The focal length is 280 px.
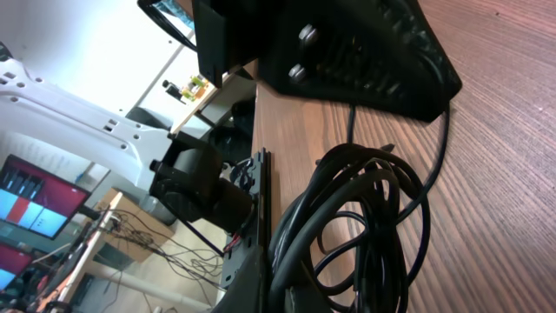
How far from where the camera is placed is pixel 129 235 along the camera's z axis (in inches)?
71.52

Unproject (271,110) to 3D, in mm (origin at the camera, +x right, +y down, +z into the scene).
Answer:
(-8, -102, 640)

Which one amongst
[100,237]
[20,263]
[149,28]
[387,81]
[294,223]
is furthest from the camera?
[149,28]

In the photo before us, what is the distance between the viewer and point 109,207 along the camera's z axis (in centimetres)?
145.9

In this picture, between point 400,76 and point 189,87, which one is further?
point 189,87

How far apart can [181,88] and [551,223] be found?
2.492 meters

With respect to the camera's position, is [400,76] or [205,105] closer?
[400,76]

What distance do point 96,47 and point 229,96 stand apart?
1.109 metres

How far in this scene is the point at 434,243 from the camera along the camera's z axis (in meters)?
0.223

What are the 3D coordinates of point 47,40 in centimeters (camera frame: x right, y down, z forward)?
(-177.9, -90.0, 217.8)

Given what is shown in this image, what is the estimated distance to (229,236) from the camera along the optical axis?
1.275ft

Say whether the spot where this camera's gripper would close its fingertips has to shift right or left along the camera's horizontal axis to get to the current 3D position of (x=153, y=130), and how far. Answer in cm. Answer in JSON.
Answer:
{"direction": "left", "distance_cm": 14.2}

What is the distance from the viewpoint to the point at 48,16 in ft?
6.842

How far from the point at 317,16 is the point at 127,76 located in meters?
2.682

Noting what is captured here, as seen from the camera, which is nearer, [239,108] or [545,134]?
[545,134]

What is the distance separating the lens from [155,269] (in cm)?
255.0

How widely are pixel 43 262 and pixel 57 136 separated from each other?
186.1 centimetres

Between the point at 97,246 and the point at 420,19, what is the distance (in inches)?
59.79

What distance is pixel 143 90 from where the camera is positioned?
96.54 inches

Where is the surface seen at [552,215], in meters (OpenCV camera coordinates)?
(0.178, 0.038, 0.179)

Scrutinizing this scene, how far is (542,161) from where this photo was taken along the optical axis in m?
0.200

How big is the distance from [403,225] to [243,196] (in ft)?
0.695

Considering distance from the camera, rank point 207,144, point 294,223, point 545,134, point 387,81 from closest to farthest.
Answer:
1. point 294,223
2. point 387,81
3. point 545,134
4. point 207,144

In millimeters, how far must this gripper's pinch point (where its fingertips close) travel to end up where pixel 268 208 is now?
320

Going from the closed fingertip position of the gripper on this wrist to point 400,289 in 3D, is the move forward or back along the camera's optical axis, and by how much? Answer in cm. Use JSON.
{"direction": "forward", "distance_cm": 3.3}

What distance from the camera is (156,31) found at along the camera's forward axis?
2178 mm

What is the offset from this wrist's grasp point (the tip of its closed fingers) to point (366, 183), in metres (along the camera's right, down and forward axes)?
(0.032, -0.025, 0.004)
